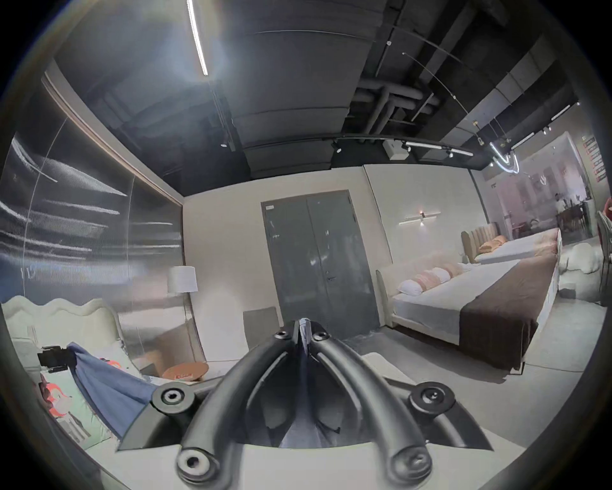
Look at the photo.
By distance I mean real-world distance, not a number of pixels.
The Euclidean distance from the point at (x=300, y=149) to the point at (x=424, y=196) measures 2.55 meters.
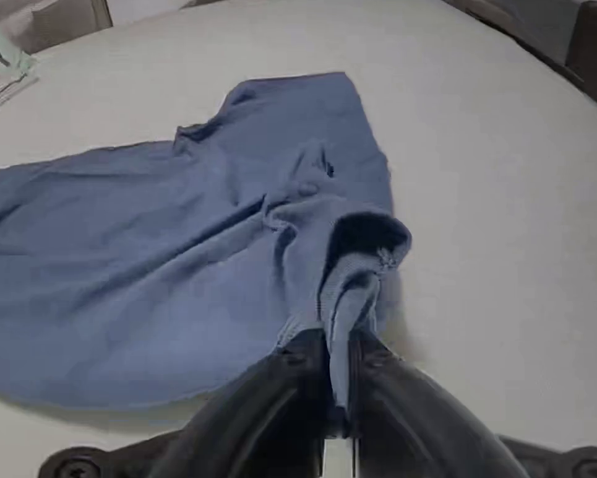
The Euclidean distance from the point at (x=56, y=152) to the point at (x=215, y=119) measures 0.27 meters.
